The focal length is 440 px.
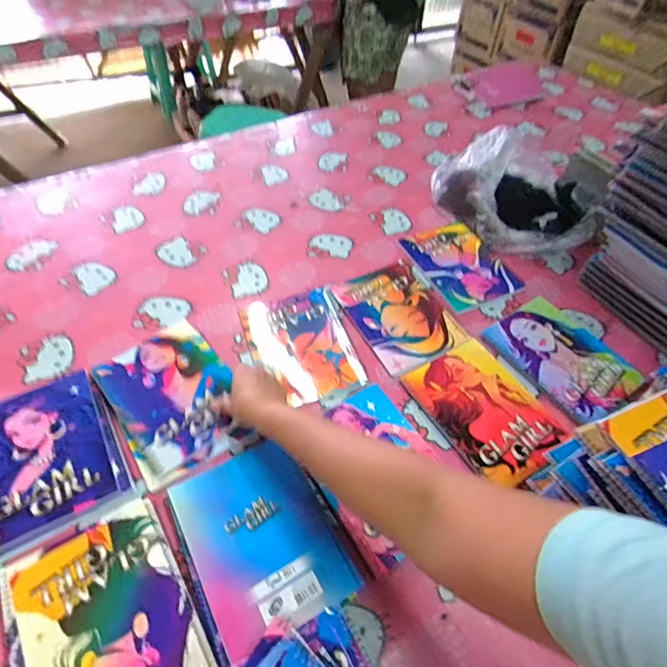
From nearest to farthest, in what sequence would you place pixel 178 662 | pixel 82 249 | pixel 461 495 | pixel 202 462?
pixel 461 495
pixel 178 662
pixel 202 462
pixel 82 249

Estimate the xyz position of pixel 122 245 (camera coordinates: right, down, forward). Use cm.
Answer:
(-38.7, -16.2, 80.6)

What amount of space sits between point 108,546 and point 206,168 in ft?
2.572

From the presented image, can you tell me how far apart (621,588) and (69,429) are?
0.586m

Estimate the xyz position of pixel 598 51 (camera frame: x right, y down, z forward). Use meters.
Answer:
(1.291, -1.370, 2.135)

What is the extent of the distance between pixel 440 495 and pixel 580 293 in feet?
1.879

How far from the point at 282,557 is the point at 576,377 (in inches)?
18.80

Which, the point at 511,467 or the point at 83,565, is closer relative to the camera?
the point at 83,565

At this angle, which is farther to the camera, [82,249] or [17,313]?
[82,249]

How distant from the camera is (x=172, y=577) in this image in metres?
0.458

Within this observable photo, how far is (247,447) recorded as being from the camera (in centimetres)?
55.9

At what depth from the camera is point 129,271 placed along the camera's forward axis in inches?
30.01

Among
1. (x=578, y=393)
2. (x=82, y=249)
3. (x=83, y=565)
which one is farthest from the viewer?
(x=82, y=249)

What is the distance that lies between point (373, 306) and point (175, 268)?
1.171 ft

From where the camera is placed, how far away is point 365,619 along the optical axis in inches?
17.61

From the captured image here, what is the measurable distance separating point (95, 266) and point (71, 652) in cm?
56.9

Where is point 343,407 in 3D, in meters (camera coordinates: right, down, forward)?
(0.013, 0.102, 0.600)

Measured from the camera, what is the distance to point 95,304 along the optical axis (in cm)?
70.9

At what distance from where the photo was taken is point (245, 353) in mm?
655

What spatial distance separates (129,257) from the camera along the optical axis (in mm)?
785

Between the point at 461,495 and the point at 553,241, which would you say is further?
the point at 553,241

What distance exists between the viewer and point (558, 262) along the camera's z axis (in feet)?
2.623

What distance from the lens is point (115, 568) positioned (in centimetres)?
46.3
